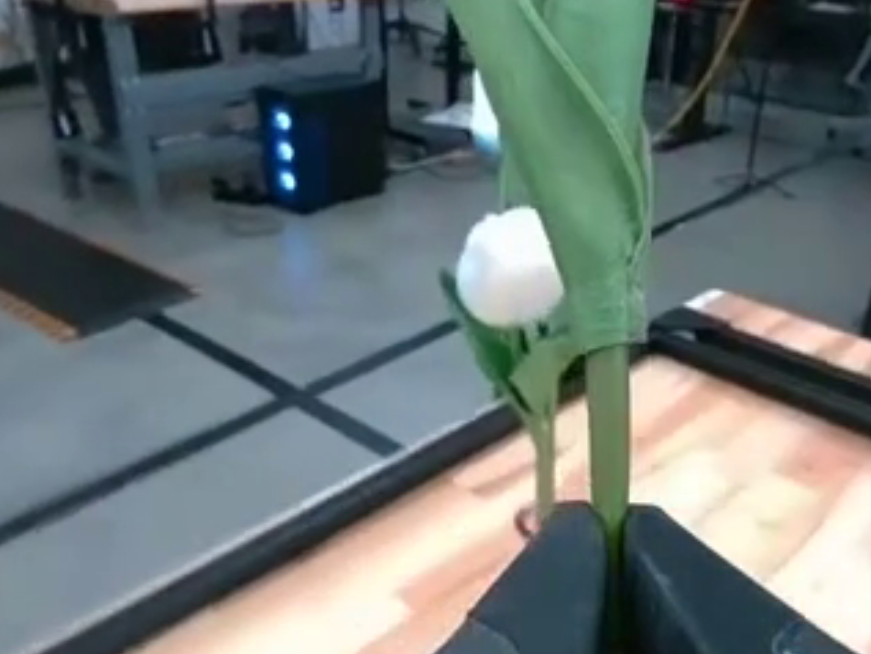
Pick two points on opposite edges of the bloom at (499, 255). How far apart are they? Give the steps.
Actual size ≈ 3.7 cm
Edge pixels: (486, 216), (522, 323)
Size in the image = √((522 - 486)² + (323 - 216)²) = 113 px
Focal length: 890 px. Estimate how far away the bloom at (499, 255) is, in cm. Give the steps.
Distance = focal length × actual size / size in the image = 890 × 3.7 / 113 = 29.1 cm
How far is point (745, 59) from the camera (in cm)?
482.8
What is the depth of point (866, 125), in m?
4.697
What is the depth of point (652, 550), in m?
0.091
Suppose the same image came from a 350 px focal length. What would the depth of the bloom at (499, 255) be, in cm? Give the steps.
Distance = focal length × actual size / size in the image = 350 × 3.7 / 113 = 11.5 cm
